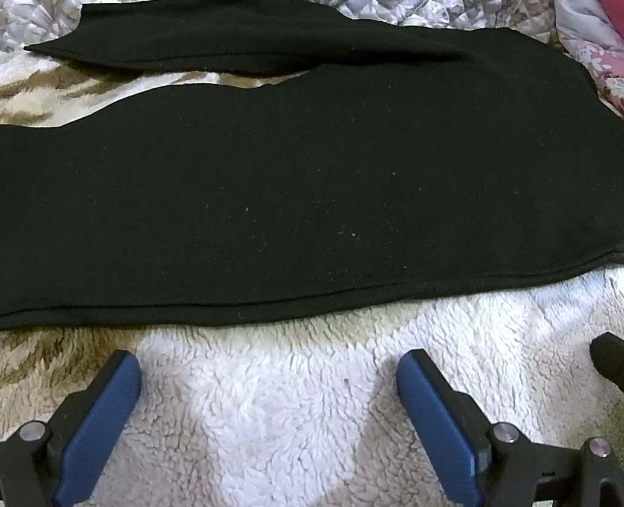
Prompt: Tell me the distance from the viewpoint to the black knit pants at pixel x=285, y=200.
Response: 14.4cm

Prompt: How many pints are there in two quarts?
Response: Four pints

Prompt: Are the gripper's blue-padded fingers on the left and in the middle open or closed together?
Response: They are open, with a wide gap between them.

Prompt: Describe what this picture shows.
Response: A piece of black fabric lies across a fluffy, pale blanket with brown patches, with a gripper's blue-padded fingers in front of it and quilted, shiny material behind.

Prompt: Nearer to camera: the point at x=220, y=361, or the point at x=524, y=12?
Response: the point at x=220, y=361

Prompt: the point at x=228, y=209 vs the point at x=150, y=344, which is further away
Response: the point at x=228, y=209

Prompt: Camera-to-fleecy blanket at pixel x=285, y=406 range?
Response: 10.2cm

